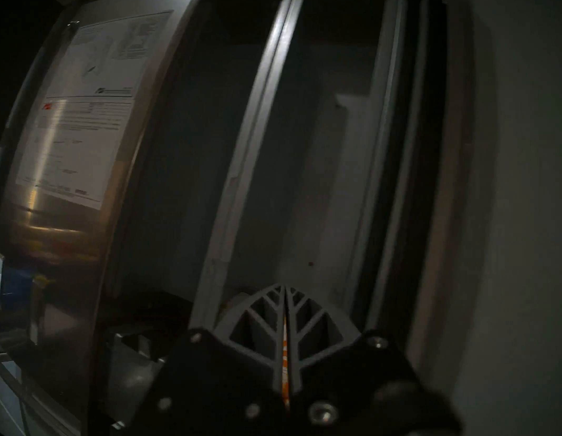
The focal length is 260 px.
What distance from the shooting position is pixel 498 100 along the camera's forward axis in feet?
0.688

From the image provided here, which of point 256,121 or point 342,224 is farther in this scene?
point 342,224

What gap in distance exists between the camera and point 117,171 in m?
0.271

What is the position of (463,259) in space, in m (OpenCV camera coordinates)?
(0.157, 0.036, 0.203)

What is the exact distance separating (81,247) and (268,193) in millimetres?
223

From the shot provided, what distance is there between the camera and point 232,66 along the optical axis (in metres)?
0.359

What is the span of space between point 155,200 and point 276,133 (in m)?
0.156

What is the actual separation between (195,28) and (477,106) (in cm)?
31.8

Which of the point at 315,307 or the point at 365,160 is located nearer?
the point at 315,307

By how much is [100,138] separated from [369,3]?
367 millimetres

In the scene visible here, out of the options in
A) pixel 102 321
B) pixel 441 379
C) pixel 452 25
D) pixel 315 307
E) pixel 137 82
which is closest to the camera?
pixel 315 307

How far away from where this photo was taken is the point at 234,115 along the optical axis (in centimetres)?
34.5

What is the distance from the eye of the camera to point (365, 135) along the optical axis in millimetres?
212

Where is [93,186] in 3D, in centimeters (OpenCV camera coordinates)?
(-21.7, -3.7, 27.4)

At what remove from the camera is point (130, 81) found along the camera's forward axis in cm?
28.7

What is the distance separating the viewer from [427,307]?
0.501 feet

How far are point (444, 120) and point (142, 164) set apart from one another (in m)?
0.276

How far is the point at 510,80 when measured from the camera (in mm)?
209

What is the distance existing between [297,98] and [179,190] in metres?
0.188

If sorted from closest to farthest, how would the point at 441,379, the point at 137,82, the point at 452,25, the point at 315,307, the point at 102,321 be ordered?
1. the point at 315,307
2. the point at 452,25
3. the point at 441,379
4. the point at 102,321
5. the point at 137,82

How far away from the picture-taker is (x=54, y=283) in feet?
0.878

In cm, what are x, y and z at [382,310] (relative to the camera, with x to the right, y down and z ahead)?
(7.6, 6.9, 18.4)

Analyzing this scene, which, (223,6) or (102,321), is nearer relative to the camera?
(102,321)
